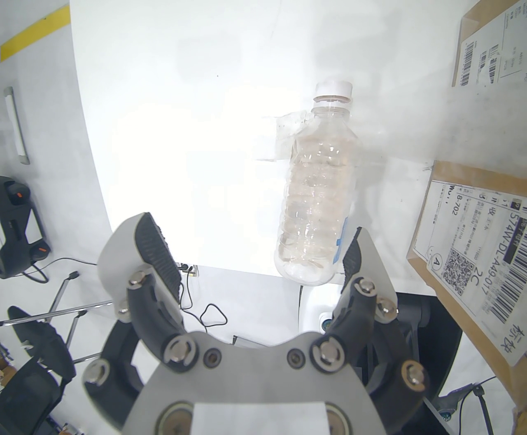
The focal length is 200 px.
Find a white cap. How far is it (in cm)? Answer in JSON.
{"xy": [330, 92], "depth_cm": 14.7}
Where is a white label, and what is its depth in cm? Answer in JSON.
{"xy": [471, 240], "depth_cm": 12.9}
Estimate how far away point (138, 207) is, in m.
0.291
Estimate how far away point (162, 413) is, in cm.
4.4
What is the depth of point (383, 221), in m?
0.213
